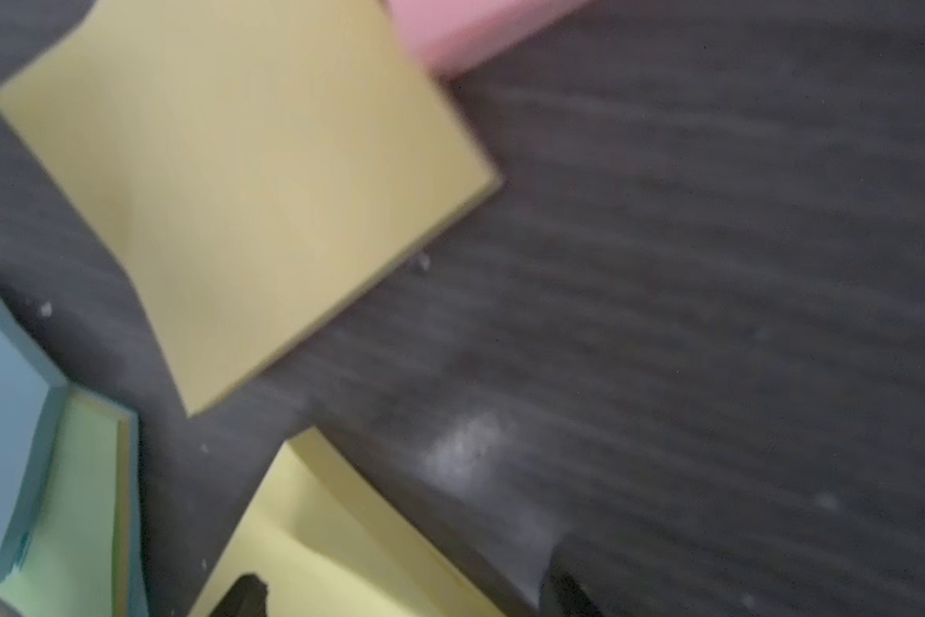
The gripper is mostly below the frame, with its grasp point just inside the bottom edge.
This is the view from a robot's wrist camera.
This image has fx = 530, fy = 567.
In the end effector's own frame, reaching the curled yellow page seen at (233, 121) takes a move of 3.2 centimetres to the left, 7.3 centimetres up and 3.2 centimetres forward.
